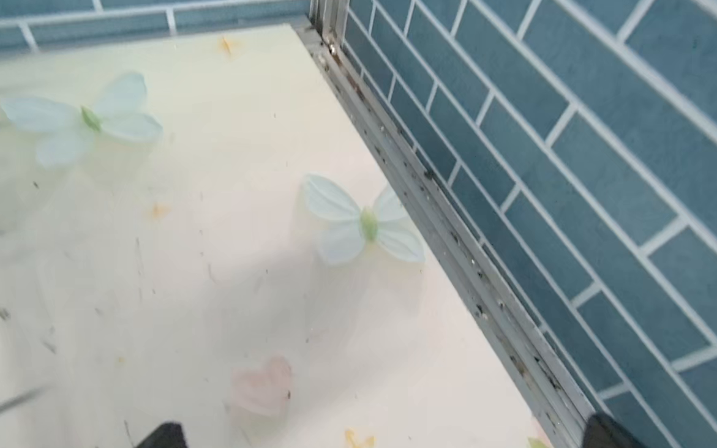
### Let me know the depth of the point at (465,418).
10.9 inches

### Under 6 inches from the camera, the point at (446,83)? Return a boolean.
False

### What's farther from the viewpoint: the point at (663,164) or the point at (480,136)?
The point at (480,136)

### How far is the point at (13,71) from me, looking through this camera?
14.3 inches

